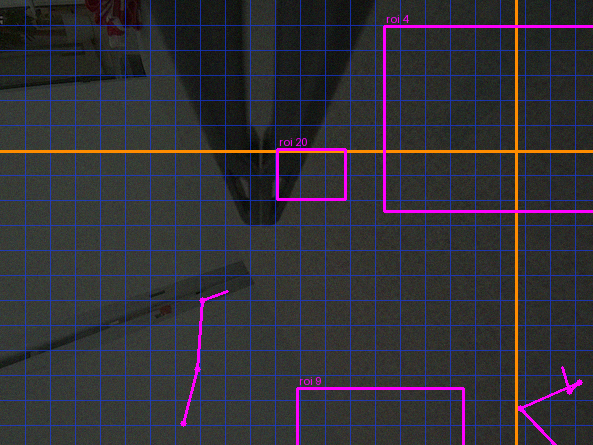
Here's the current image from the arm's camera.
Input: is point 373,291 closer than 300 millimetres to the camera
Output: yes
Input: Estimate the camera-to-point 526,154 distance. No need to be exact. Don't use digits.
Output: one hundred twenty-eight millimetres
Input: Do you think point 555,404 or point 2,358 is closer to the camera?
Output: point 555,404
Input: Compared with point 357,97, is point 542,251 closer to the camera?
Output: yes
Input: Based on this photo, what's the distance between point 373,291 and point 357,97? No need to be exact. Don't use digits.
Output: one hundred twenty-nine millimetres
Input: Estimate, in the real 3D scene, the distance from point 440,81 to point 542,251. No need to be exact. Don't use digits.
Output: eighty-eight millimetres
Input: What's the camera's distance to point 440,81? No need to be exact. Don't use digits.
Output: one hundred forty-eight millimetres
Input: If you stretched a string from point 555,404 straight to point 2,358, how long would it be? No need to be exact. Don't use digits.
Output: eight hundred twenty-five millimetres
